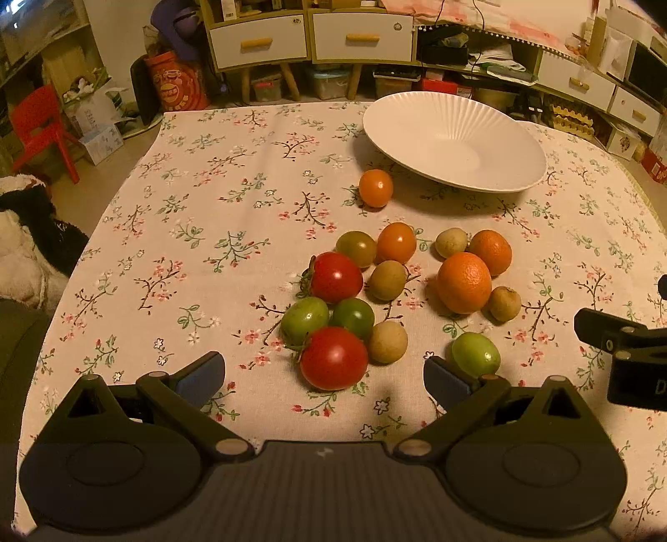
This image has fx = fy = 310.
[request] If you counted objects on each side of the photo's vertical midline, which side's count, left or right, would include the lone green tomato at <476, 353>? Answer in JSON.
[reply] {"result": "right"}
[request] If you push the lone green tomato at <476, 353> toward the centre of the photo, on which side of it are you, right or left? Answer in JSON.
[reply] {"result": "right"}
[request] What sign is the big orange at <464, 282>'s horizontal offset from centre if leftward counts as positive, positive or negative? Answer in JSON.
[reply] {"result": "negative"}
